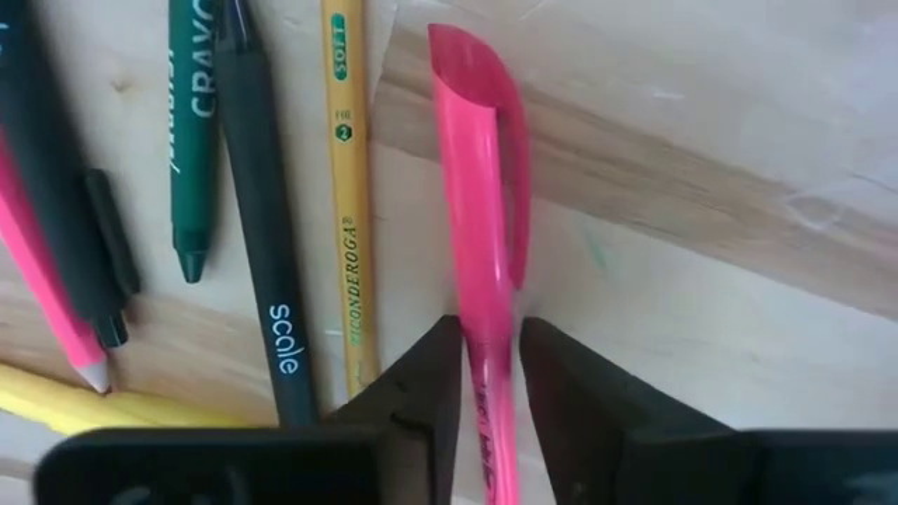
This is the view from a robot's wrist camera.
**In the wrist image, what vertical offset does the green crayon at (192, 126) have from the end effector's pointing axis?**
48 mm up

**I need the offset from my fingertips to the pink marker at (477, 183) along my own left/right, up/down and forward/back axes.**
5 mm to the left; 39 mm up; 11 mm back

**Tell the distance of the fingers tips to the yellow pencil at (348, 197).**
47 mm

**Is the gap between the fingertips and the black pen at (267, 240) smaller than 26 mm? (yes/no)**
No

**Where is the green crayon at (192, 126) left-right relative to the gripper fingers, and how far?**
59 mm to the left

